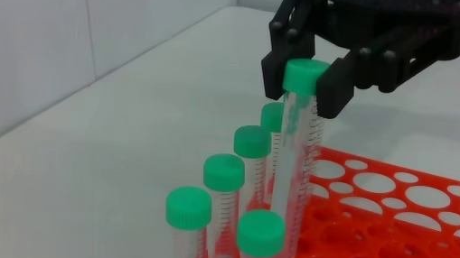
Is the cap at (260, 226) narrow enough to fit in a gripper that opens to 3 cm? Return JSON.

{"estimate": true}

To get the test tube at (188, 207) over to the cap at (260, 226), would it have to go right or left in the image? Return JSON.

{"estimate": "right"}

